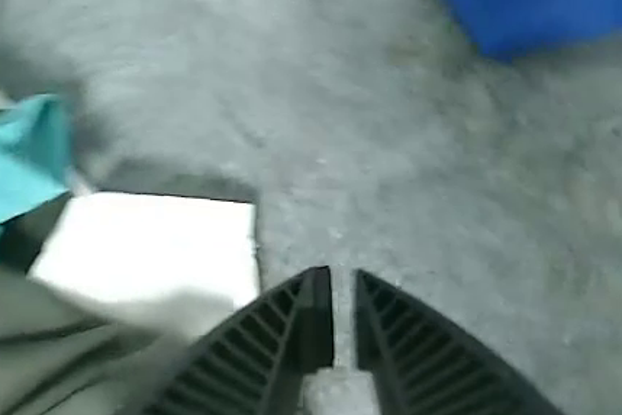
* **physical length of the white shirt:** 8 centimeters
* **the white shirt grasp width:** 5 centimeters
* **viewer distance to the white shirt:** 24 centimeters
